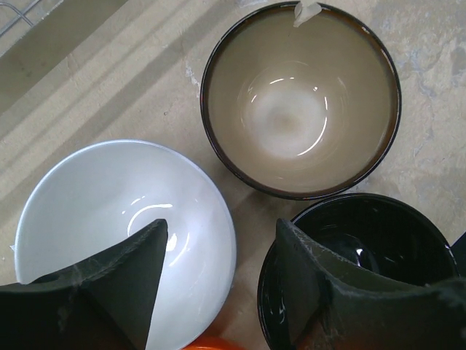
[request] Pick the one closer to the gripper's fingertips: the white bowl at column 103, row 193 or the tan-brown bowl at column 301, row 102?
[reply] white bowl
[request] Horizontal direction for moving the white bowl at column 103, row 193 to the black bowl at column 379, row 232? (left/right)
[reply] right
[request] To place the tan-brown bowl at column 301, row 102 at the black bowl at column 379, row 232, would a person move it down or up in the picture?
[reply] down
